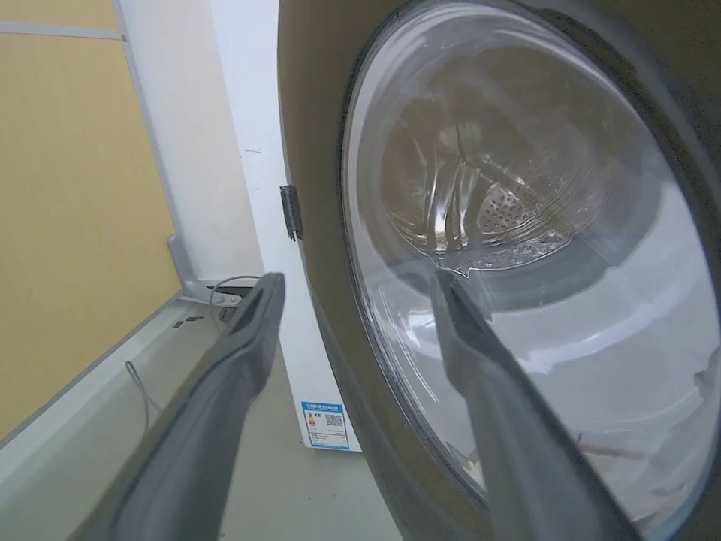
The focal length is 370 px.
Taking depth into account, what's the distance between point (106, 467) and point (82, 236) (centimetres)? 48.9 centimetres
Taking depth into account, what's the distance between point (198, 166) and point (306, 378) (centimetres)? 72.6 centimetres
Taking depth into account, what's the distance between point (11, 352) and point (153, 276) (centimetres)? 37.1 centimetres
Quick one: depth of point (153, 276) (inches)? 40.1 inches
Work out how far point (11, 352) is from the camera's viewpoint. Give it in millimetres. 688 millimetres
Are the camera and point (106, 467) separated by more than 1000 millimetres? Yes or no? no
